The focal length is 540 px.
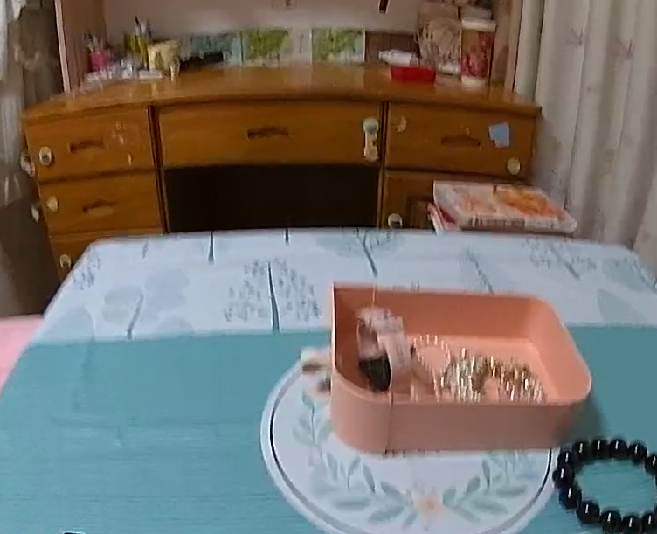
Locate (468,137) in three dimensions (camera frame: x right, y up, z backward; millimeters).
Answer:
(307, 298, -1153)

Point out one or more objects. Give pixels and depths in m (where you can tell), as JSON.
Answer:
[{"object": "wooden desk", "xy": [273, 146], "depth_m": 1.174}, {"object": "pink tray", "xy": [465, 412], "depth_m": 0.311}, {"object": "table", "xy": [168, 461], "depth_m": 0.320}, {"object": "black bead bracelet", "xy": [618, 482]}]

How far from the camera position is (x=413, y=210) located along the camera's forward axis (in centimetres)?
123.5

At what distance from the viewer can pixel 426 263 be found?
558mm

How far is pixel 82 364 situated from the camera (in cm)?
40.8

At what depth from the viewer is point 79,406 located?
363 mm

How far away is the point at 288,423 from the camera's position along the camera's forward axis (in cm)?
35.2

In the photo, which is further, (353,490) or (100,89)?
(100,89)

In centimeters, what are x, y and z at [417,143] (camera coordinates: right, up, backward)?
(19.3, 27.8, -116.2)

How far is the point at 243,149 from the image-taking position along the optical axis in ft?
3.862

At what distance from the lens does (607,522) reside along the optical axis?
0.264 m

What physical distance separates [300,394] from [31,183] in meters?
1.197

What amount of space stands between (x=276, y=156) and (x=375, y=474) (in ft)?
3.144

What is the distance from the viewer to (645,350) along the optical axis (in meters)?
0.434

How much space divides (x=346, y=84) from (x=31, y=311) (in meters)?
1.008

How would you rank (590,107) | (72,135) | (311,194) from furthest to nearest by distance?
1. (311,194)
2. (72,135)
3. (590,107)

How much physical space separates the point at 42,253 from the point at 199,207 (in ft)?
1.544

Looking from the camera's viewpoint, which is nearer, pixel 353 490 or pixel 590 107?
pixel 353 490
